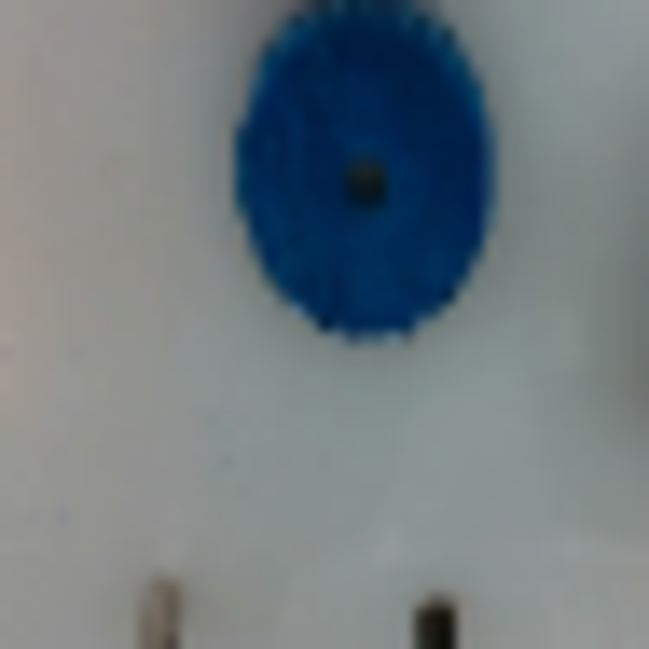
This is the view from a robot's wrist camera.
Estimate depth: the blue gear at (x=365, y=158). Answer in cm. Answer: 29.8 cm
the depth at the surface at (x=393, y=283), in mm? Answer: 312 mm
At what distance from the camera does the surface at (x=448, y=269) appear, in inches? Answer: 12.1 in
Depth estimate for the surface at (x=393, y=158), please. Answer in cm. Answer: 29.7 cm
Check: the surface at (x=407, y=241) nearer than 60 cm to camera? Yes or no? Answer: yes
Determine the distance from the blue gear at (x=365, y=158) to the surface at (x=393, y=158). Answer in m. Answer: 0.008 m
